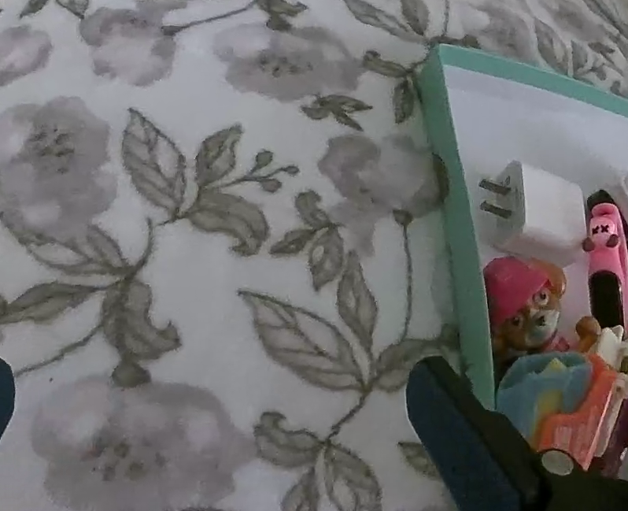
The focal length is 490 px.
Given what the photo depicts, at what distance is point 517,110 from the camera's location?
268 mm

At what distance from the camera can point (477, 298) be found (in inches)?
7.47

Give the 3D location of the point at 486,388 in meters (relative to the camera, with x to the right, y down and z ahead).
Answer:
(0.069, 0.051, 0.175)

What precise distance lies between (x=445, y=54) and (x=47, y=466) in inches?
10.47

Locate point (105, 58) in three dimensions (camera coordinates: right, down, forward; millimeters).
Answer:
(-102, -99, 212)

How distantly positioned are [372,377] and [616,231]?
138mm

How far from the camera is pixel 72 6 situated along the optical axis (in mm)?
219

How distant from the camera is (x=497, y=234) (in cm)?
22.7

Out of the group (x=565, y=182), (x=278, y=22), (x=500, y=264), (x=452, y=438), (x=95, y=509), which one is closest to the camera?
(x=452, y=438)

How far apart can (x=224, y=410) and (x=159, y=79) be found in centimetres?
15.6

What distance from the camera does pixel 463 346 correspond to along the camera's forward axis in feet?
0.654

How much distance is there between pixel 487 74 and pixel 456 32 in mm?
52

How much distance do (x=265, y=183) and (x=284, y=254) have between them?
33 mm

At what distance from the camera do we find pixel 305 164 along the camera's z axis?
0.219 metres

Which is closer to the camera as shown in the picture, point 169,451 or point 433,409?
point 433,409

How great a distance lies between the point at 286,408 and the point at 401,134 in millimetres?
145

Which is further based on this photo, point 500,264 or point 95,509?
point 500,264

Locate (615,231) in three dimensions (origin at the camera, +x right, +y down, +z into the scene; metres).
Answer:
(0.149, -0.008, 0.202)

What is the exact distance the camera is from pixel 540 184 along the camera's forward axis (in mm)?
216

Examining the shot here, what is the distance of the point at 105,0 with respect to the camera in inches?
8.89

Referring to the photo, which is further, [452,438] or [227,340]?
[227,340]

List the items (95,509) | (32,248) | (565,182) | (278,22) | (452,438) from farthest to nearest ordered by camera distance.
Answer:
(278,22)
(565,182)
(32,248)
(95,509)
(452,438)

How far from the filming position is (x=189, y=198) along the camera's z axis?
197mm
